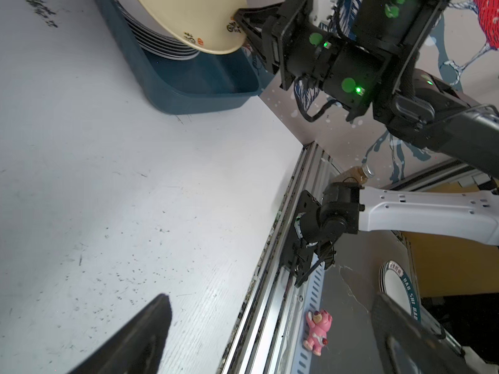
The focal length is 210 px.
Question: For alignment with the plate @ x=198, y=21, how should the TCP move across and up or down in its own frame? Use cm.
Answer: Left: 8.6cm, up: 13.8cm.

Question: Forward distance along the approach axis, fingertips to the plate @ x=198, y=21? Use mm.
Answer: 255mm.

